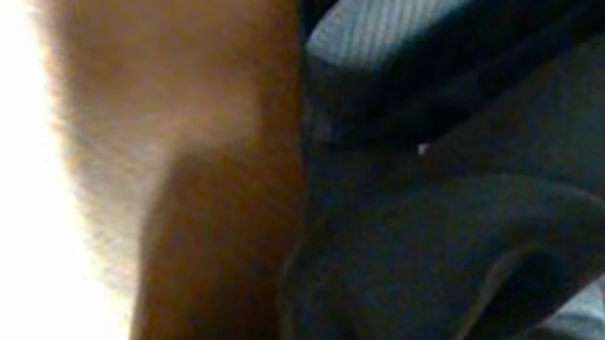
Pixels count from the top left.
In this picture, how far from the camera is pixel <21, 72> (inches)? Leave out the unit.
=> 4.6
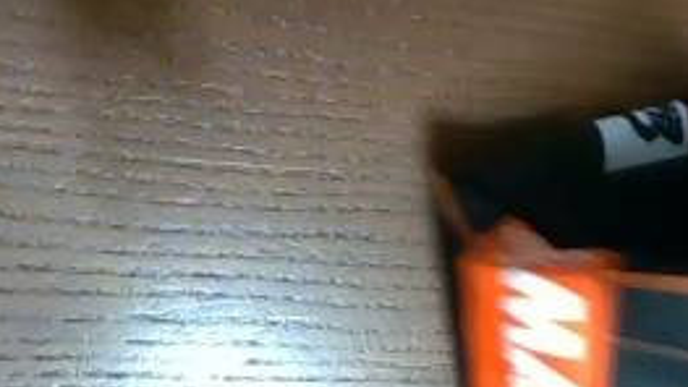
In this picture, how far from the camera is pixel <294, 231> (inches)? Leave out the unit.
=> 6.7
